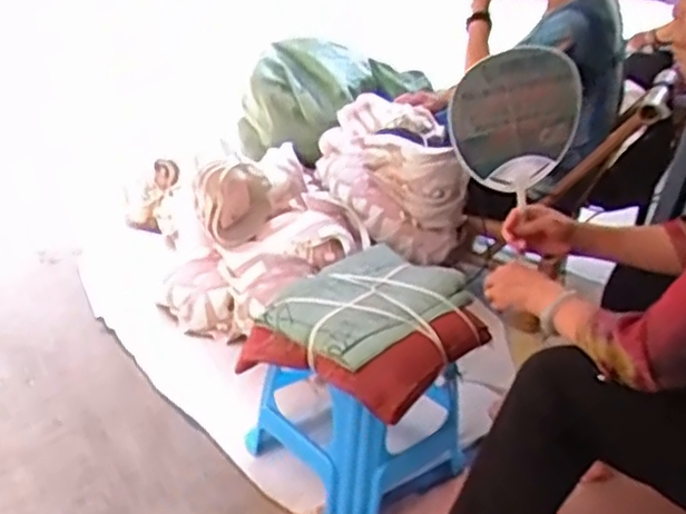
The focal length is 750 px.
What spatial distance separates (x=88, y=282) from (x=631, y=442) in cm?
136.4

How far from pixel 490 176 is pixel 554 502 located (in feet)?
1.511

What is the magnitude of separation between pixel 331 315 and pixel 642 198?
95.5cm

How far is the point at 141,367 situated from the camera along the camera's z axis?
1.582 meters

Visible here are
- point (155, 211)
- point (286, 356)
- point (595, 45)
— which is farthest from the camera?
point (155, 211)

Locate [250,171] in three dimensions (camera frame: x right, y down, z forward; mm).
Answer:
(-204, -187, 1635)

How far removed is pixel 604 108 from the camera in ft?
5.081

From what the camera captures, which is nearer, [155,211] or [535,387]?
[535,387]

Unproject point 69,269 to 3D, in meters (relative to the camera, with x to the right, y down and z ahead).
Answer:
(-0.699, 0.033, 1.902)

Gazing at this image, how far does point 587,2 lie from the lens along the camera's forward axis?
1476mm

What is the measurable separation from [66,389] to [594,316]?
3.442 ft

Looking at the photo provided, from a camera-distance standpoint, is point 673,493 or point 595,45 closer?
point 673,493

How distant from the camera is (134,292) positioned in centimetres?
178.3

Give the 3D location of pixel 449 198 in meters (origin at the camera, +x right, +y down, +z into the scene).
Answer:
(0.236, -0.130, 1.664)

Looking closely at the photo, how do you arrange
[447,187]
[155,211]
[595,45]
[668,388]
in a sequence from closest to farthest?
[668,388] → [595,45] → [447,187] → [155,211]

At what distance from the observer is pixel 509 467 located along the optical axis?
102.7cm

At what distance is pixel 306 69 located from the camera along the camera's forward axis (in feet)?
7.498

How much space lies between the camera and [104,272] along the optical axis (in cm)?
186.8

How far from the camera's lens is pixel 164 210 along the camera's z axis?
6.569 ft

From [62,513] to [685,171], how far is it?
3.810 ft

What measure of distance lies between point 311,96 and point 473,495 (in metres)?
1.500

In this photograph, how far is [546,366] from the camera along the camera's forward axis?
918mm
